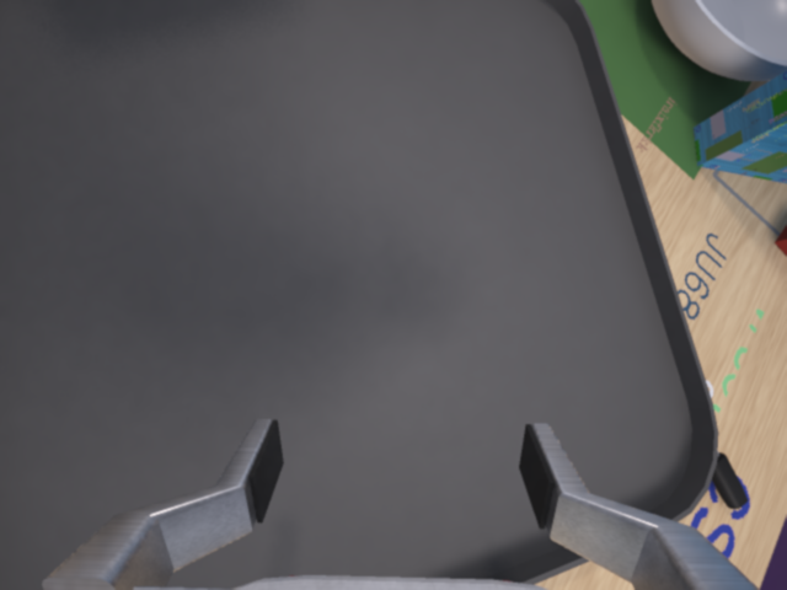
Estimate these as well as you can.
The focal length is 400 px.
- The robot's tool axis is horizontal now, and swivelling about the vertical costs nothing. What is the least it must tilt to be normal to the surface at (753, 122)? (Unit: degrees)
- About 0 degrees
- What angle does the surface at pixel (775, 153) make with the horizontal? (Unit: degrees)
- About 90 degrees
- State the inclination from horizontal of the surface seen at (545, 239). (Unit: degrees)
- About 0 degrees
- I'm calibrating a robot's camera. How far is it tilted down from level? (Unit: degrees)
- About 73 degrees
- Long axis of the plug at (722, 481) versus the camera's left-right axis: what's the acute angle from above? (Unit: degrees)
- About 64 degrees
